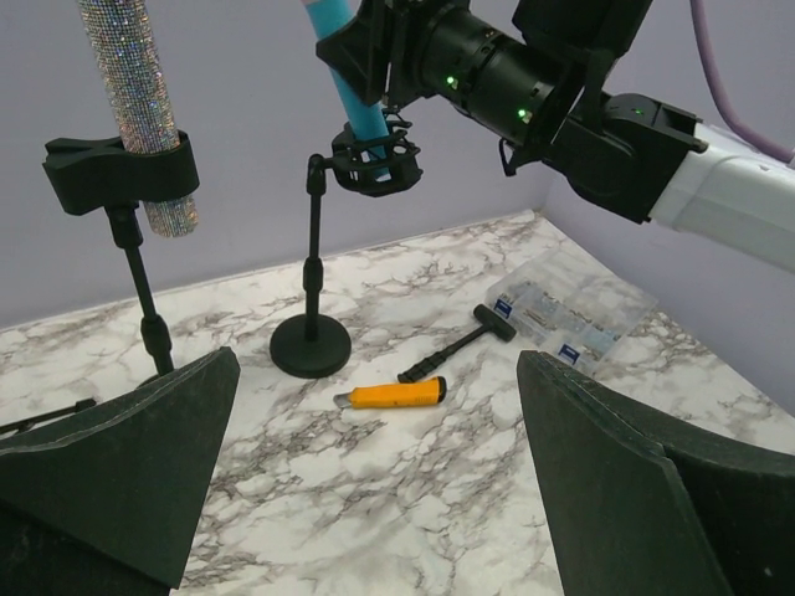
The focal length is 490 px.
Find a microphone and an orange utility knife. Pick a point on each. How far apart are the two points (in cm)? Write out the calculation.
Microphone: at (117, 25), depth ≈ 30.4 cm
Orange utility knife: at (429, 391), depth ≈ 61.7 cm
Gap in the image plane ≈ 35.9 cm
Depth gap = 61.7 − 30.4 = 31.3 cm
Straight-line distance = √(gap in the image plane² + depth gap²) = √(35.9² + 31.3²) = 47.6 cm
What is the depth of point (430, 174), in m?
0.844
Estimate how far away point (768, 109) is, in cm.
67.8
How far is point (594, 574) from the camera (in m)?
0.094
